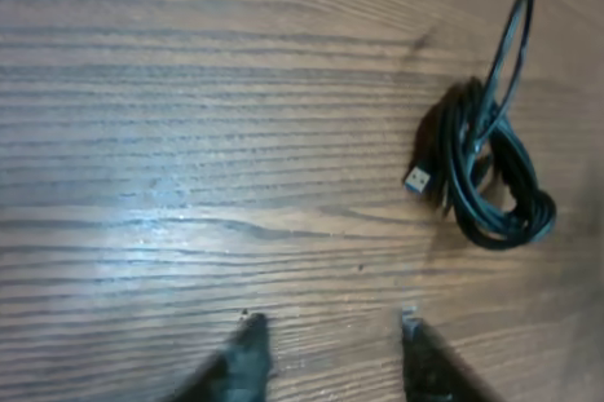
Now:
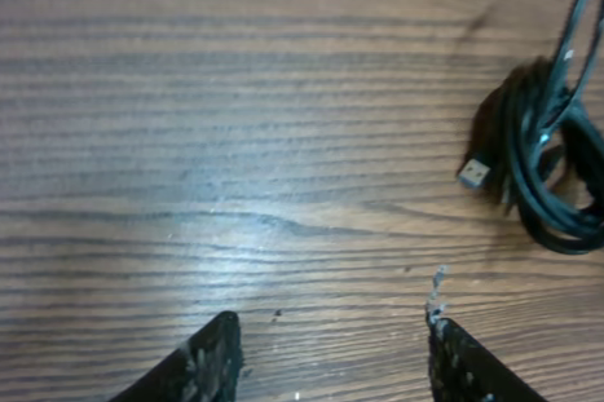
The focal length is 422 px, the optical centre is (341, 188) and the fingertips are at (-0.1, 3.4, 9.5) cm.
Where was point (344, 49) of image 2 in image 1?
[303, 65]
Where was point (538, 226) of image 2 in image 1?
[472, 227]
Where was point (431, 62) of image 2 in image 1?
[380, 78]
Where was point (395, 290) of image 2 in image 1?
[350, 287]
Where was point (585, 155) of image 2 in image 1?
[510, 164]
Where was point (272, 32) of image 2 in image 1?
[236, 47]
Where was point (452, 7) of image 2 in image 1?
[398, 28]
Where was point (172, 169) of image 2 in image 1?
[142, 178]
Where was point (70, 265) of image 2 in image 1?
[42, 273]
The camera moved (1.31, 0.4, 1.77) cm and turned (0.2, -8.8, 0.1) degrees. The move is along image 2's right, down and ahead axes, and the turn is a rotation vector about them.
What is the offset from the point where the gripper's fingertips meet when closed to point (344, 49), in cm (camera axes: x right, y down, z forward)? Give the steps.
Same point in image 1: (303, 65)
Lens distortion: small
With the camera's turn undone = (303, 65) rotated by (-0.2, 8.8, -0.1) degrees = (368, 67)
Disparity in x = 368 - 344 = 24 px
Pixels from centre = 368 - 341 = 27 px
Depth = (focal length * move right - pixels from centre * move ahead) / disparity = (422 * 1.31 - 27 * 1.77) / 24 = (552.82 - 47.79) / 24 = 505.03 / 24 = 21.0 cm
Right of the camera = (x - centre x) * depth / focal length = (344 - 341) * 21.0 / 422 = 0.1 cm
Down from the camera = (y - centre y) * depth / focal length = (49 - 188) * 21.0 / 422 = -6.9 cm
From the fingertips = (right, down, depth) - fingertips = (0.1, -6.9, 21.0) - (-0.1, 3.4, 9.5) = (0.2, -10.3, 11.5) cm
Would the fingertips close on that exact spot? no
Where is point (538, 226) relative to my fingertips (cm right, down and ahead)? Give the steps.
Same point in image 1: (472, 227)
Lens distortion: small
With the camera's turn undone = (472, 227) rotated by (-0.2, 8.8, -0.1) degrees = (547, 231)
Disparity in x = 547 - 538 = 9 px, too small to triangulate
Estimated depth ≈ 21.5 cm
Right of the camera = (x - centre x) * depth / focal length = (538 - 341) * 21.5 / 422 = 10.0 cm
Down from the camera = (y - centre y) * depth / focal length = (226 - 188) * 21.5 / 422 = 1.9 cm
From the fingertips = (right, down, depth) - fingertips = (10.0, 1.9, 21.5) - (-0.1, 3.4, 9.5) = (10.1, -1.5, 12.0) cm
Would the fingertips close on that exact spot? no
